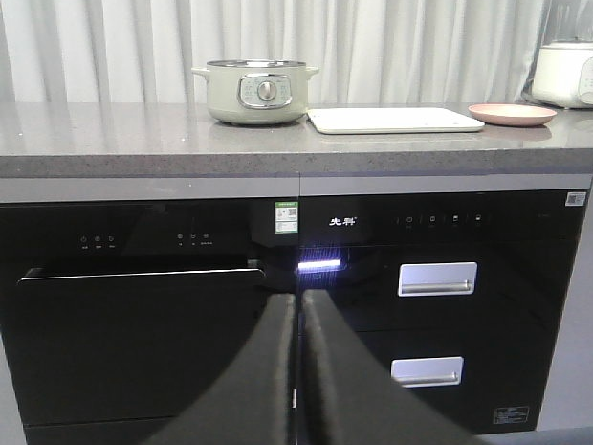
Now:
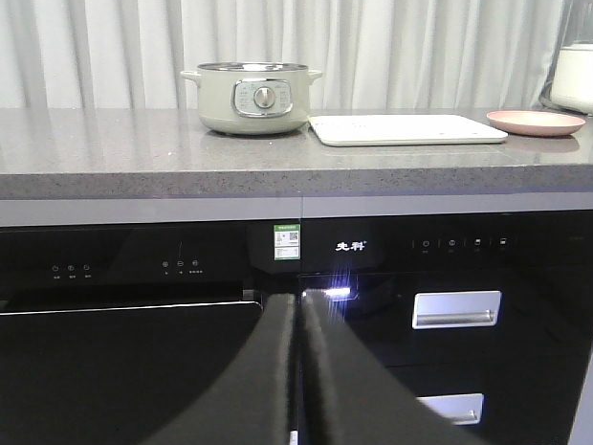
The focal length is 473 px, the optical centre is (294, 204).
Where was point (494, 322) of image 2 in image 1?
[471, 291]
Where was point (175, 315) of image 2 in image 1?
[188, 280]
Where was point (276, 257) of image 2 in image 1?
[277, 231]
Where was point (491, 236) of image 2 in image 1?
[467, 213]
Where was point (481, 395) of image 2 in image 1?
[461, 358]
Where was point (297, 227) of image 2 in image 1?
[296, 204]
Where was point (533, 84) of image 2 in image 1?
[516, 81]
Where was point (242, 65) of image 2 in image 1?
[246, 62]
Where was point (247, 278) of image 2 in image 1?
[251, 249]
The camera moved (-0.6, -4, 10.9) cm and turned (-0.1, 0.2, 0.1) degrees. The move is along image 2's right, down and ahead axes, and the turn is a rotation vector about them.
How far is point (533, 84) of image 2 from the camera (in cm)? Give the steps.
In image 1: (516, 81)
Lens distortion: small
Corrected for the turn = (516, 81) rotated by (0.1, -0.2, -0.1) degrees = (514, 80)
Shift in x = 514 - 533 = -19 px
Pixels from centre = 514 - 294 = 220 px
Depth = (focal length * move right - pixels from centre * move ahead) / shift = (473 * (-0.6) - 220 * 10.9) / (-19) = (-283.8 - 2398) / (-19) = -2681.8 / (-19) = 141.1 cm
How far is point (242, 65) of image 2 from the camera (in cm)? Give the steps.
In image 1: (246, 62)
Lens distortion: small
Corrected for the turn = (246, 62) rotated by (0.1, -0.2, -0.1) degrees = (244, 61)
Shift in y = 61 - 65 = -4 px, too small to triangulate
Estimated depth ~ 111.1 cm
